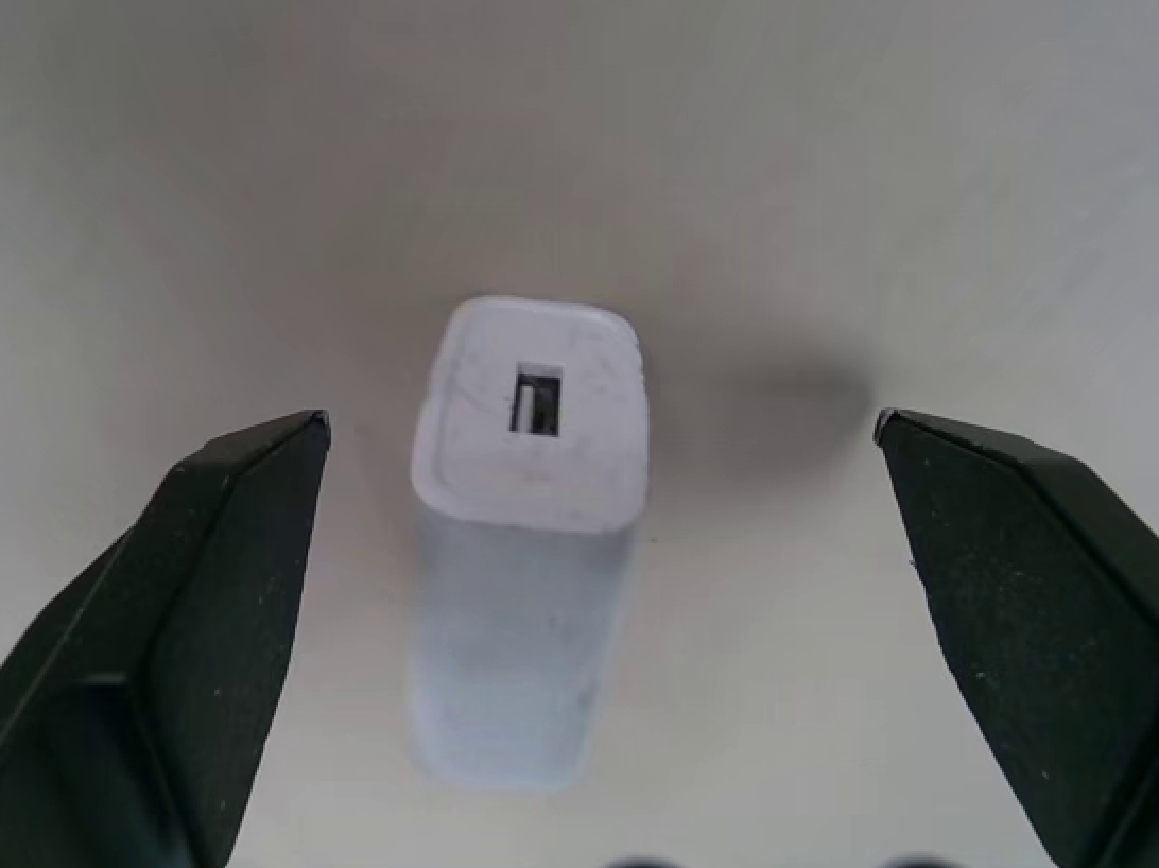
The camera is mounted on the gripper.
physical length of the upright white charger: 2.4 inches
